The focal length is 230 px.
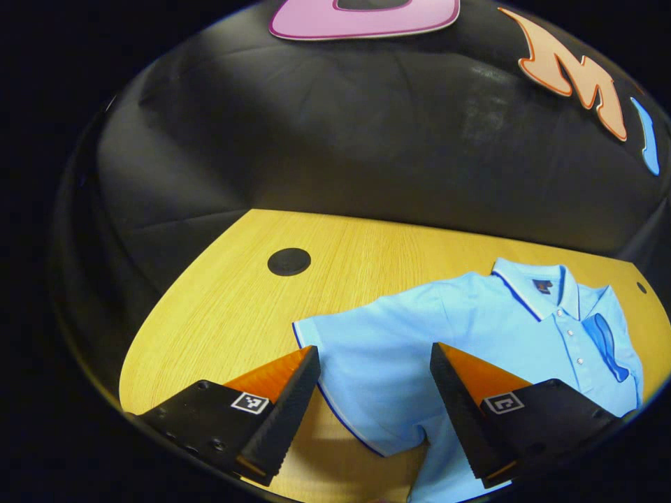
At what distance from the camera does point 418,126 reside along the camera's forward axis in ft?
0.73

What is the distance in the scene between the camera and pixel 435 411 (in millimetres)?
105

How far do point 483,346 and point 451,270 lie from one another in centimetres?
11.1

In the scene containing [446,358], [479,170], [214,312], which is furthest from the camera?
[479,170]

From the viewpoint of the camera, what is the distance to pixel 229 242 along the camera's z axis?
0.903 feet

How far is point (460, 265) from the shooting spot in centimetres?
23.5

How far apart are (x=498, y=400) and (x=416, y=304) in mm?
139

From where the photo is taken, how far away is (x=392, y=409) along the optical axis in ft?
0.37

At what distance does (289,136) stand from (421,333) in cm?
30.6

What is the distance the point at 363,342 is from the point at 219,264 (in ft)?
0.61

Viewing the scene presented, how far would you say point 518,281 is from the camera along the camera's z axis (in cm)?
20.1

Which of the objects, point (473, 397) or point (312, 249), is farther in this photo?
point (312, 249)

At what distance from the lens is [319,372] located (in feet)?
0.44

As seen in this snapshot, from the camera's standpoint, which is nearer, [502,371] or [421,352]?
[502,371]

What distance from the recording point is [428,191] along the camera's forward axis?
0.913ft

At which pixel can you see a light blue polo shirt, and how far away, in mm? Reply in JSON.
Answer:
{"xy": [484, 328], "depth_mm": 159}

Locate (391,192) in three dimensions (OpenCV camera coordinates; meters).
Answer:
(0.075, -0.094, 0.292)

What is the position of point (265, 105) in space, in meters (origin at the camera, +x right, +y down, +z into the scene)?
(-0.109, -0.223, 0.234)

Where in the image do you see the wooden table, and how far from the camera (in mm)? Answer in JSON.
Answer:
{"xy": [225, 307], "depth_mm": 187}
